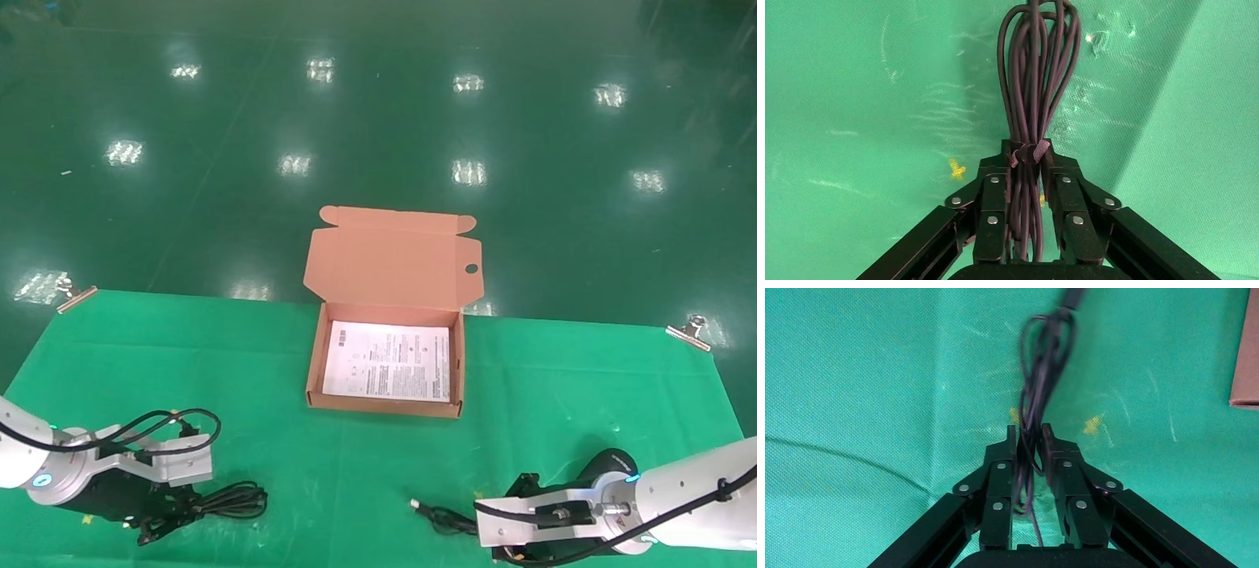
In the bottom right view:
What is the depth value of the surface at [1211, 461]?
around 21.2 centimeters
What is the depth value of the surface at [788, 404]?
around 14.5 centimeters
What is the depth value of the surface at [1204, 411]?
around 20.4 centimeters
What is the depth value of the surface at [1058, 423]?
around 18.0 centimeters
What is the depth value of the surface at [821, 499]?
around 15.5 centimeters
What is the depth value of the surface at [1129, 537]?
around 8.8 centimeters
